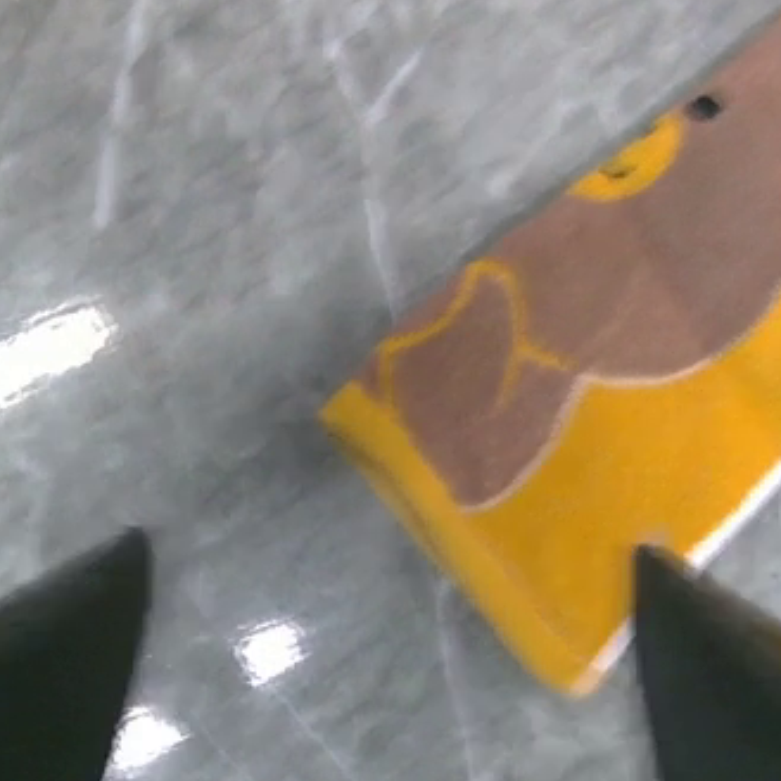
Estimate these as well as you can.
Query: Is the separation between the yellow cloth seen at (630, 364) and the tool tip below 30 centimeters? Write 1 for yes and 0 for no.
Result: 1
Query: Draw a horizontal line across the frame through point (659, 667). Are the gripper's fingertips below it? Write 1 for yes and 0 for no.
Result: 0
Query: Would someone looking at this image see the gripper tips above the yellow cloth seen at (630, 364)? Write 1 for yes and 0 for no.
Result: 0
